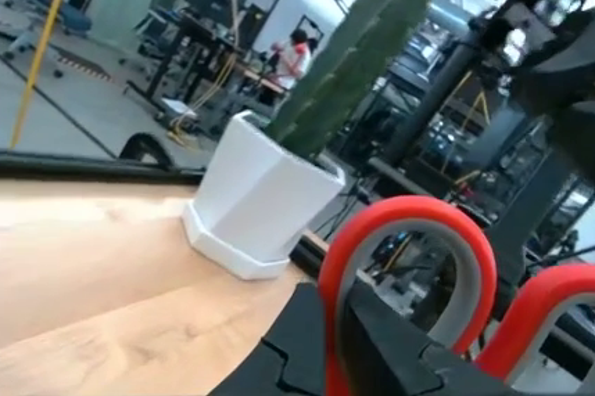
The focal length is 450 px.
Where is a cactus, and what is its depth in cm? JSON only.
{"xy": [382, 21], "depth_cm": 43.2}
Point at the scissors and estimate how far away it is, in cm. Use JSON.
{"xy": [566, 285], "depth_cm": 9.6}
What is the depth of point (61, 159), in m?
0.440
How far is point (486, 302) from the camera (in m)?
0.106
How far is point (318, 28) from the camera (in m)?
5.151
